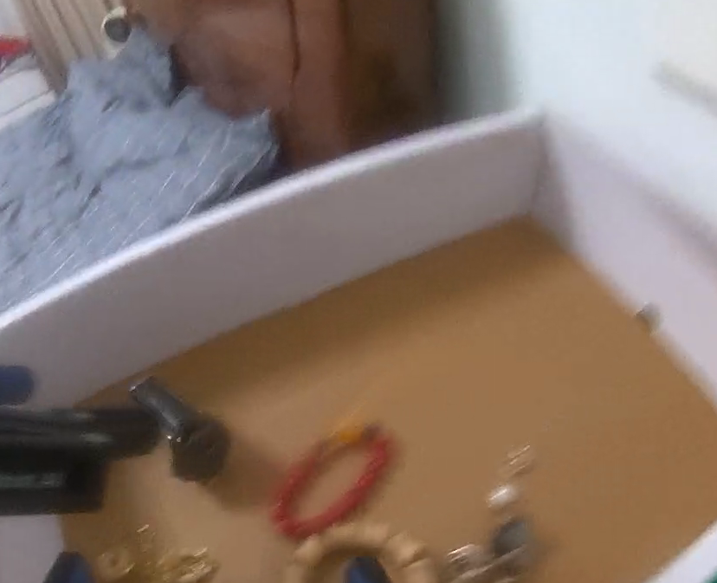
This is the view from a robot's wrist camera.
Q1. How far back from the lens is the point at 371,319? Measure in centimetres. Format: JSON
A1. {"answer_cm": 38.3}

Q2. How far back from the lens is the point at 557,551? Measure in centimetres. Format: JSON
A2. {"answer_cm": 25.3}

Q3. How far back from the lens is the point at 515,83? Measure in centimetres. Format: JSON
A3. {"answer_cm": 51.7}

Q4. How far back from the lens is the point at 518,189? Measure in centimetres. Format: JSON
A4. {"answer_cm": 44.1}

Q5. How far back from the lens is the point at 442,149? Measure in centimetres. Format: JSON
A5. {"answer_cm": 38.2}

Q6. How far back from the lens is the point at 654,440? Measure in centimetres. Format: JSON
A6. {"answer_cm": 29.7}

